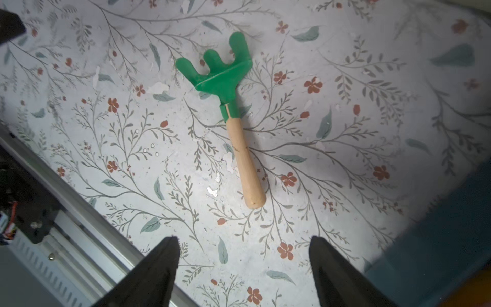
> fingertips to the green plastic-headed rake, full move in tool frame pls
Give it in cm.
Left 2.9 centimeters, up 6.4 centimeters, forward 13.9 centimeters
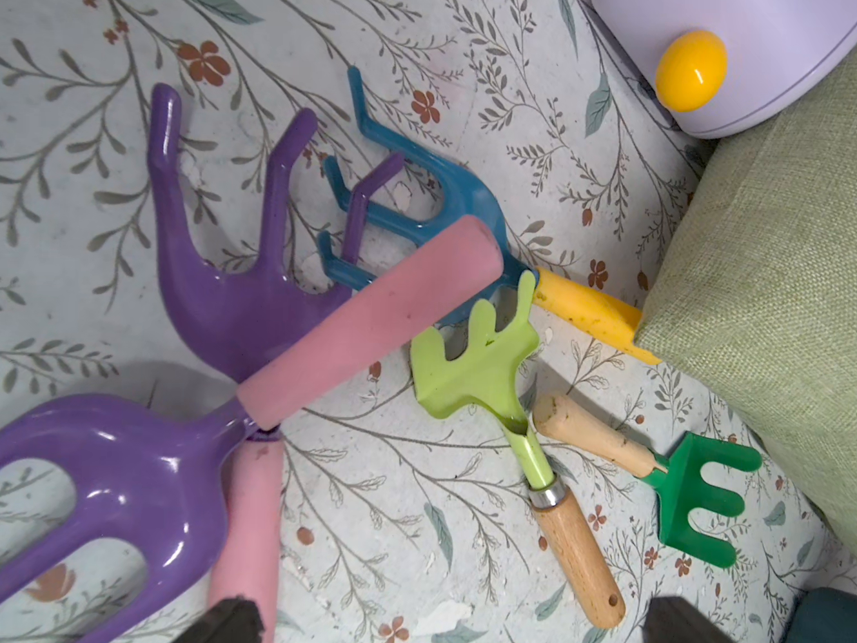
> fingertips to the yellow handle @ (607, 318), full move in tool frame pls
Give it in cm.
Right 7.6 centimeters, up 1.1 centimeters, forward 15.2 centimeters
